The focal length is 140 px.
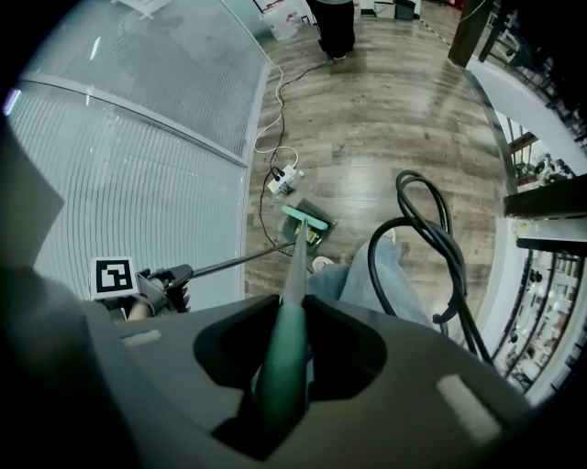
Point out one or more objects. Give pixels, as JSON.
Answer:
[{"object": "green broom handle", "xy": [283, 362]}]

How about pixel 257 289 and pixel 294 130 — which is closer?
pixel 294 130

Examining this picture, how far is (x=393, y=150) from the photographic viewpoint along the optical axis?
652 millimetres

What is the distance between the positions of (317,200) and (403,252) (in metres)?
0.581

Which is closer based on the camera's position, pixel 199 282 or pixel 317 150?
pixel 199 282

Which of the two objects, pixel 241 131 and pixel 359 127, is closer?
pixel 359 127

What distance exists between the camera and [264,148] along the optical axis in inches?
38.29

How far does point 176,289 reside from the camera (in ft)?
0.701

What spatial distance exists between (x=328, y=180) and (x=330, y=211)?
18.6 centimetres

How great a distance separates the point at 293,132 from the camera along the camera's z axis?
883mm

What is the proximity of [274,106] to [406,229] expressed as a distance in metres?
1.336

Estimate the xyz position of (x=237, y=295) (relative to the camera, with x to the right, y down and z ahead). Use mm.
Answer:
(-456, 524, 1012)

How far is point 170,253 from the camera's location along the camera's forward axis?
547 mm

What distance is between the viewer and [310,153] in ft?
2.759

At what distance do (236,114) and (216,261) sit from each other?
3.522 ft

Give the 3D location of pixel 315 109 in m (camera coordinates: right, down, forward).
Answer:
(0.153, -0.880, 0.819)

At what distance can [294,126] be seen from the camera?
2.884 feet

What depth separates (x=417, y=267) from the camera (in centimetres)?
61.8
